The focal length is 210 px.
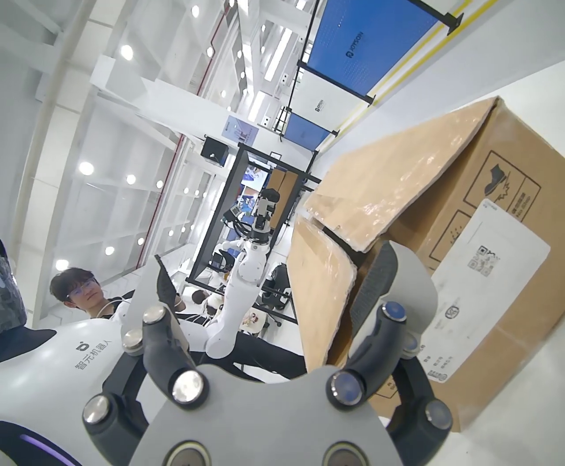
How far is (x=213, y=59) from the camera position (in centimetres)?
492.0

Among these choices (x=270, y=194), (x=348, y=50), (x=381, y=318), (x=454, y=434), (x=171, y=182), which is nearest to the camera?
(x=381, y=318)

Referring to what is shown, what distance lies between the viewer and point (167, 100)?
148.96 inches

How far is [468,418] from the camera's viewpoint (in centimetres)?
19.1

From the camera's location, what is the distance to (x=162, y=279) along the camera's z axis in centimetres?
10.2

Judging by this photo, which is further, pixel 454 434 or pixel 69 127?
pixel 69 127

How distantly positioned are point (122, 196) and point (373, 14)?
204.47 inches

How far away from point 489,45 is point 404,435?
6.840 feet

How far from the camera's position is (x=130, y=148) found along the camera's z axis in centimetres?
445.6

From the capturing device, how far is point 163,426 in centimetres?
5.1

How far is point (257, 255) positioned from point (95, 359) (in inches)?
16.22

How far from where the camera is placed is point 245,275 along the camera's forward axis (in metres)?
0.649

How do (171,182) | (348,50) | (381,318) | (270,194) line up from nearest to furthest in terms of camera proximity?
(381,318)
(270,194)
(348,50)
(171,182)

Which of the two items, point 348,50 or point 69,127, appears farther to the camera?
point 69,127

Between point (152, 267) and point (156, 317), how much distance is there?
3.2cm

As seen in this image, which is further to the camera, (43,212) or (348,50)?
(43,212)

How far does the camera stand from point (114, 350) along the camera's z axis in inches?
15.49

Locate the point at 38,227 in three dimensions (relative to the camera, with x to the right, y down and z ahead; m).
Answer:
(-3.765, -0.075, 3.182)

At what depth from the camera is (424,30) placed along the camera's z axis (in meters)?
1.697

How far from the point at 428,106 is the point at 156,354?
220.4 centimetres

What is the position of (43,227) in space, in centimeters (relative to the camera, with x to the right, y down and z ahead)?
(-367.9, -6.8, 319.7)

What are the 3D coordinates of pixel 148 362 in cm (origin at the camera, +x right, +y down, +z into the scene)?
(-4.1, 4.2, 6.8)

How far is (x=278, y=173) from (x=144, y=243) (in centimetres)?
573.8
